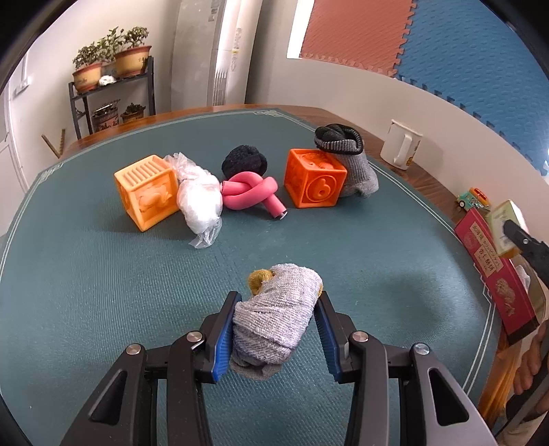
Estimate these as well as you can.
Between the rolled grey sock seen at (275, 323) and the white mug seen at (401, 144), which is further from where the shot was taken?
the white mug
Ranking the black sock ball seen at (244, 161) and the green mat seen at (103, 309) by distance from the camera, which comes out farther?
the black sock ball
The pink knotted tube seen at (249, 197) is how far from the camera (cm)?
20.0 centimetres
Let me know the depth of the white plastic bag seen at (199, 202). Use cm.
17.4 centimetres
